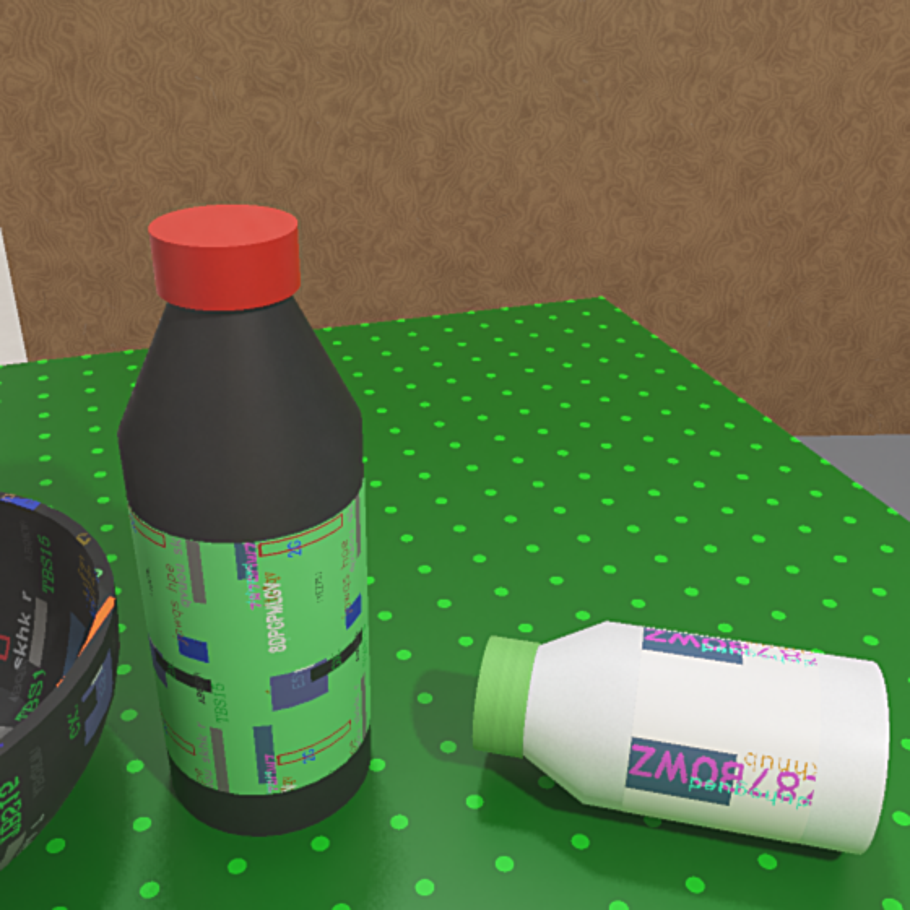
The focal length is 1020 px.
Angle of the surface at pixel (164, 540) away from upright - 1°
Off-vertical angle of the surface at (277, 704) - 0°
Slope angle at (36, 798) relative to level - 78°
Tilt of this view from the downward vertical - 61°
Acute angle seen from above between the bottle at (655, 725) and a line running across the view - 13°
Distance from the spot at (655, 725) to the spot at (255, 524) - 10.6 centimeters
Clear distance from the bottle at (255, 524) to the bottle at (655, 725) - 2.9 centimeters
